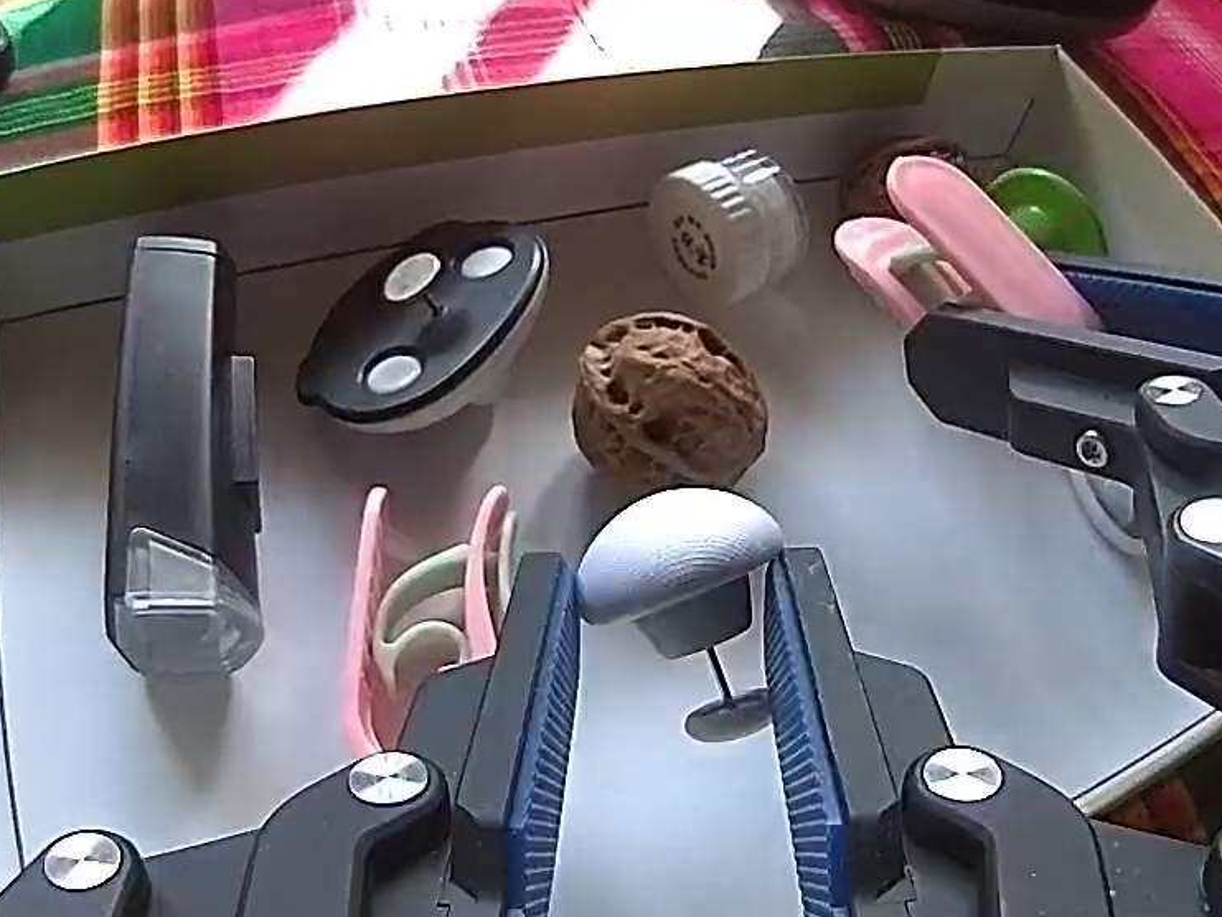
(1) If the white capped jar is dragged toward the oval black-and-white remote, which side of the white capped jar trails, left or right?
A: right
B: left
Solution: A
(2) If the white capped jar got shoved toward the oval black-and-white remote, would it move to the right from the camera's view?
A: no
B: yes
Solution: A
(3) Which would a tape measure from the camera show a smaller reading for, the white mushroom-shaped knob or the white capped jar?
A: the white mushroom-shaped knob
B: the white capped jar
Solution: A
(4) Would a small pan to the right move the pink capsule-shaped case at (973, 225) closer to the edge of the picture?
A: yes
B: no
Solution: B
